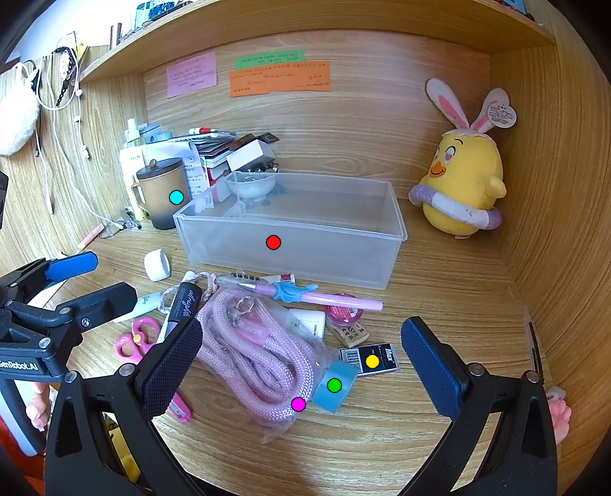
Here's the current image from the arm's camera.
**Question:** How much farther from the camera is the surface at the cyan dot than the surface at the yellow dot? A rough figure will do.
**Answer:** 18 centimetres

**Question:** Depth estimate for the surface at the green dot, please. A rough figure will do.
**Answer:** 14 centimetres

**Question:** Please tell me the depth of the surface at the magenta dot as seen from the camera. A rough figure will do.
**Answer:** 13 centimetres

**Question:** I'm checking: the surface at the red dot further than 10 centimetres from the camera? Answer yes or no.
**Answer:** yes

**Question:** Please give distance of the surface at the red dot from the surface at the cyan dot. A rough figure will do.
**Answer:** 23 centimetres

